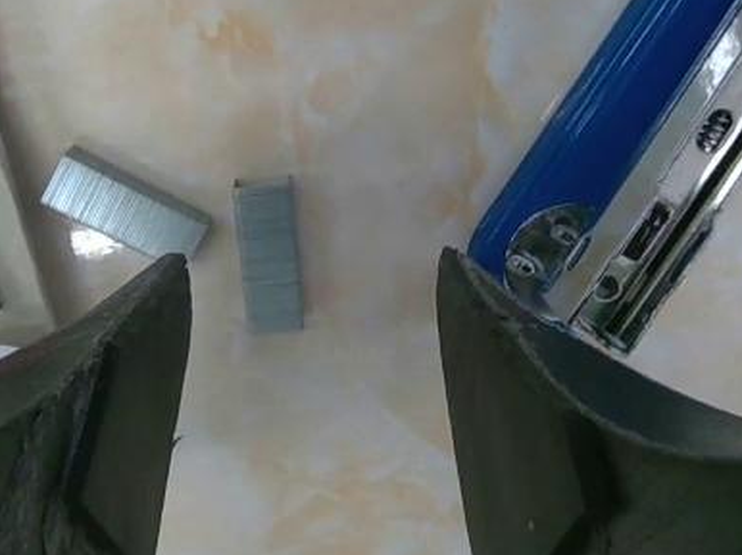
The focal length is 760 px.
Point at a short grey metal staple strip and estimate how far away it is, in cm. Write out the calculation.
Position in the image: (89, 191)
Edge pixels: (54, 172), (197, 247)
Size in pixels = √((197 - 54)² + (247 - 172)²) = 161 px
True size ≈ 3.4 cm
Depth = focal length · true size / size in pixels = 760 · 3.4 / 161 = 16.0 cm
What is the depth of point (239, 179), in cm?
16.9
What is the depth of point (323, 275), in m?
0.18
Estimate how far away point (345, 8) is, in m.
0.16
